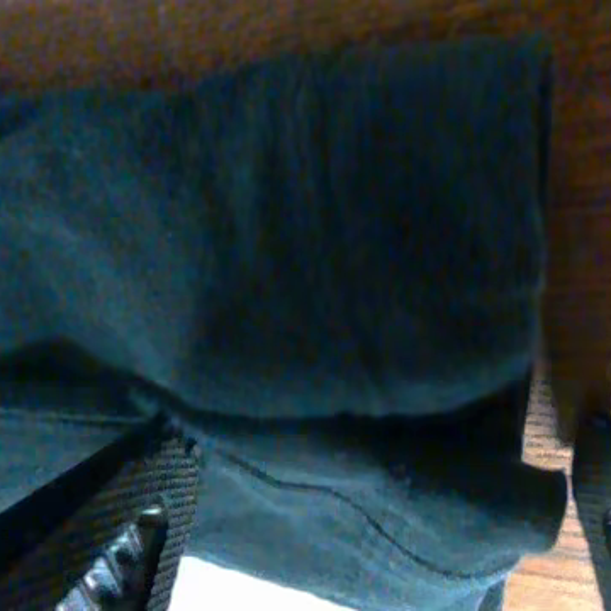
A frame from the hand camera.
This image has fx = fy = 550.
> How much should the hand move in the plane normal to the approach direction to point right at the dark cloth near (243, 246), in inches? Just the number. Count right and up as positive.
[-0.8, 1.7]
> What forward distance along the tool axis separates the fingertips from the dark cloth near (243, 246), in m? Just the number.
0.009
